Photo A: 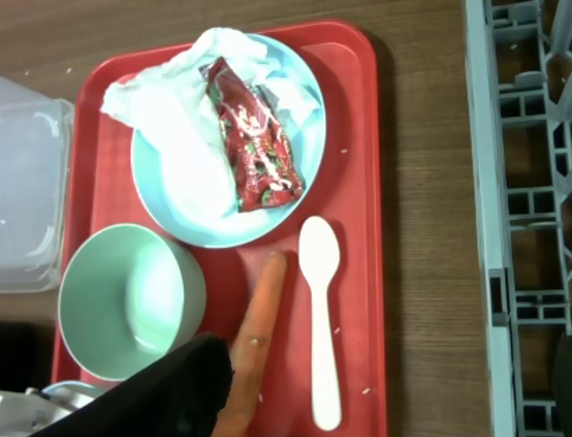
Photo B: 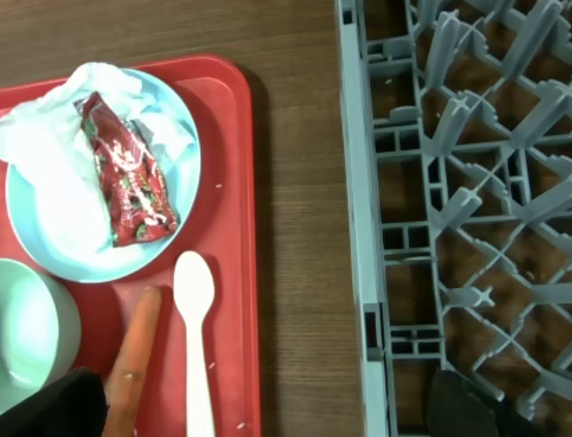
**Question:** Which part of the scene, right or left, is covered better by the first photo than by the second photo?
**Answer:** left

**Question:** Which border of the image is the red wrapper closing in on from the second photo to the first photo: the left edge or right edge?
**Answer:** right edge

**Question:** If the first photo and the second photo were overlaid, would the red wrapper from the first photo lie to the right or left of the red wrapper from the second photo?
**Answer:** right

